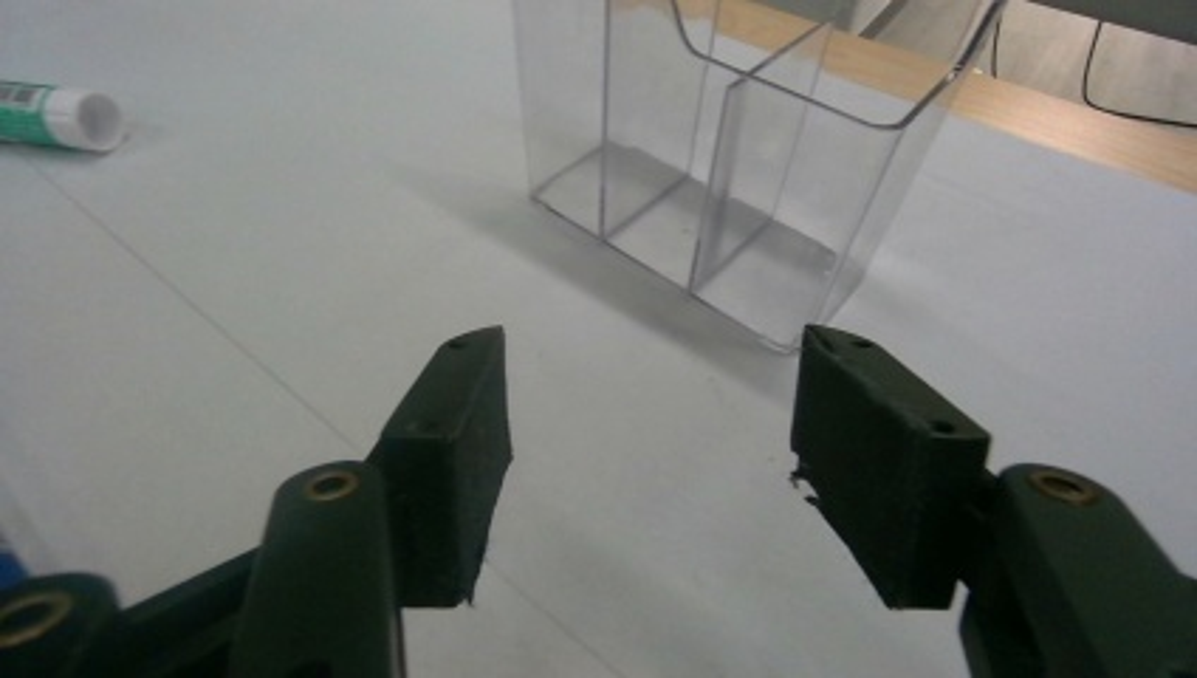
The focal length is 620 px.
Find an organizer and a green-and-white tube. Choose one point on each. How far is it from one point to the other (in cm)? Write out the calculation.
Organizer: pixel (732, 122), depth ~ 16.6 cm
Green-and-white tube: pixel (52, 117), depth ~ 25.4 cm
Gap in the image plane ~ 26.5 cm
Depth gap = 25.4 - 16.6 = 8.8 cm
Total distance = sqrt(gap in the image plane**2 + depth gap**2) = sqrt(26.5**2 + 8.8**2) = 27.9 cm
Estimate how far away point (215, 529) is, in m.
0.17
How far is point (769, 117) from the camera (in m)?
0.16
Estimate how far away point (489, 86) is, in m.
0.31
